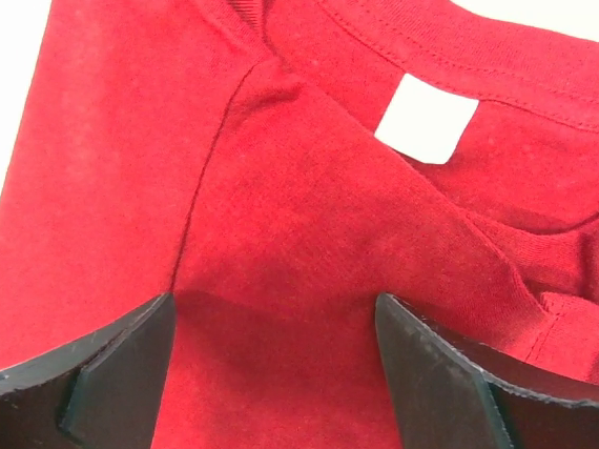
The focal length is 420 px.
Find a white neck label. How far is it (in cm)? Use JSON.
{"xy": [425, 118], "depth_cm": 13.6}
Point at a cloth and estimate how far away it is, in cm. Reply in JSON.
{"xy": [301, 256], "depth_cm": 13.8}
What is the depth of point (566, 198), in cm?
13.1
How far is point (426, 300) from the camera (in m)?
0.137
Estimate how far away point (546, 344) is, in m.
0.135
